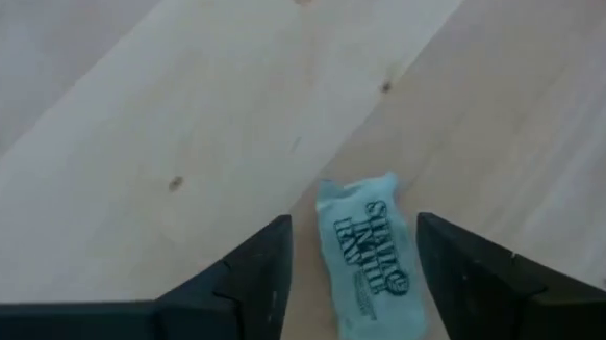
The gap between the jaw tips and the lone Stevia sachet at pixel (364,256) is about 1.3 cm.
